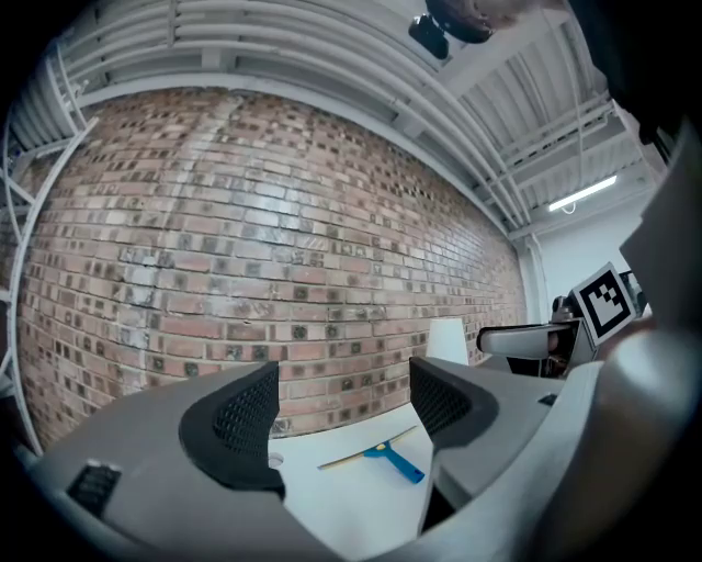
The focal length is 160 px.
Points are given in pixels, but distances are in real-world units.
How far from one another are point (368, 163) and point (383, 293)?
736mm

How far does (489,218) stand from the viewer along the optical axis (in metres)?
1.897

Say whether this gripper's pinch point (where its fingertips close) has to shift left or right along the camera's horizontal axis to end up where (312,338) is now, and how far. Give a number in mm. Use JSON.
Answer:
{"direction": "left", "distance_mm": 131}

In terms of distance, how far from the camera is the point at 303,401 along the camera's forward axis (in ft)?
1.460

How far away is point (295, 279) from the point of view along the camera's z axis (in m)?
0.517

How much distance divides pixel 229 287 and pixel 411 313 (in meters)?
0.717

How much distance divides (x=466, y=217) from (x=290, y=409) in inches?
74.92

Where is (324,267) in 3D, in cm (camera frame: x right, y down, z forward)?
(-9.3, -4.6, 57.1)

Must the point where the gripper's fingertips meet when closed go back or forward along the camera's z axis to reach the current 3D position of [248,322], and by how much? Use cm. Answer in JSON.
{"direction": "forward", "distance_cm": 31.6}

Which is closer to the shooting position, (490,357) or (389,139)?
(389,139)

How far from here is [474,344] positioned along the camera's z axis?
98.5 centimetres

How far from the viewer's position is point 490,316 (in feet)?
4.010

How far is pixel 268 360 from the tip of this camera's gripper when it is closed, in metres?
0.444

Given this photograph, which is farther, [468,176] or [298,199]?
[468,176]

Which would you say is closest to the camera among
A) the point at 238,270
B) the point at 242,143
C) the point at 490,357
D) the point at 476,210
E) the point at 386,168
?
the point at 238,270

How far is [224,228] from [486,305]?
70.67 inches

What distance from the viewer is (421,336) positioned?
733 mm

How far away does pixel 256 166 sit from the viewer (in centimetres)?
51.6

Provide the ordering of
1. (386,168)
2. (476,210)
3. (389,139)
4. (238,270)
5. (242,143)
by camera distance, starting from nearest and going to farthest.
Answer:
1. (238,270)
2. (242,143)
3. (386,168)
4. (389,139)
5. (476,210)

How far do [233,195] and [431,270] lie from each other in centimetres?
97.5

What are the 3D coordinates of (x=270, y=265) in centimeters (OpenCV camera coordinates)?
(-25.1, -4.8, 48.7)

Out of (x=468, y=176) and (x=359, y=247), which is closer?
(x=359, y=247)

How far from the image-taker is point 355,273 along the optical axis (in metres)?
0.628

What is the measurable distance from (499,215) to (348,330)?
3524 mm

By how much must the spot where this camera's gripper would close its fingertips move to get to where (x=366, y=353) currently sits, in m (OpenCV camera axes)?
(0.052, 0.221, 0.473)

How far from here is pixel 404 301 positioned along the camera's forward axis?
0.721m

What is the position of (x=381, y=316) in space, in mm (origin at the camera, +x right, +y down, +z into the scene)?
(122, 145, 645)
